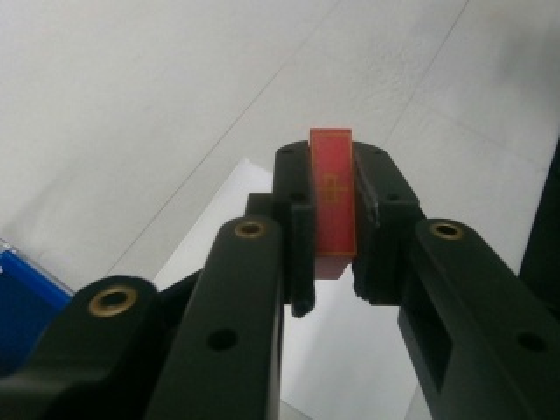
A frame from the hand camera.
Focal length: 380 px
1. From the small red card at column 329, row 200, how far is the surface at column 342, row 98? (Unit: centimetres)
18.0 cm
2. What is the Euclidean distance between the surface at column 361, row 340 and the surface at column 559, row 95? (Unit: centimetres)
25.4 cm
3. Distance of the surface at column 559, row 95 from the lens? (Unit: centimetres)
28.5 cm
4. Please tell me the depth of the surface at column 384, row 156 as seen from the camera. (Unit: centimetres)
10.7 cm
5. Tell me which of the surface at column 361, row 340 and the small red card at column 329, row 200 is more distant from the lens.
the surface at column 361, row 340
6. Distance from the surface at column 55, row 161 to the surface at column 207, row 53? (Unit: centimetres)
12.5 cm
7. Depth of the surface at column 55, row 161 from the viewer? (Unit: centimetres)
23.0 cm
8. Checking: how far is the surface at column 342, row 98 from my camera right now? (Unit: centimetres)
26.5 cm
